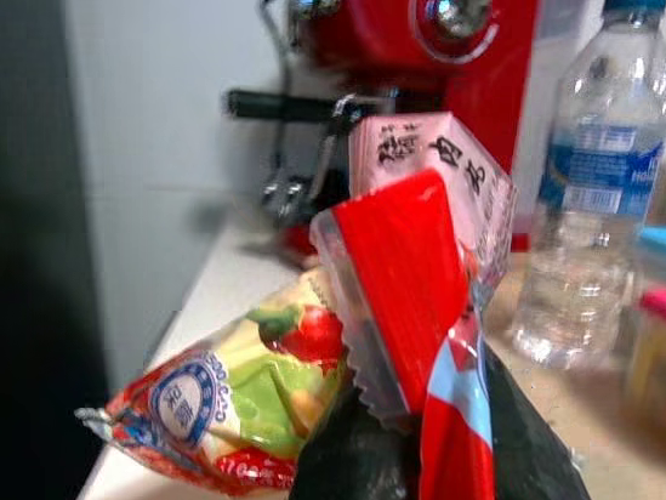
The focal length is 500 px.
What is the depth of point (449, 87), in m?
0.41
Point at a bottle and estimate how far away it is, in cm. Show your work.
Position in the image: (614, 100)
Edge pixels: (545, 171), (651, 191)
Size in the image = √((651 - 545)² + (191 - 171)²) = 108 px
True size ≈ 5.6 cm
Depth = focal length × true size / size in the image = 500 × 5.6 / 108 = 25.9 cm
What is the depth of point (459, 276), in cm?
7.0
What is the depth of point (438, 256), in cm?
6.8
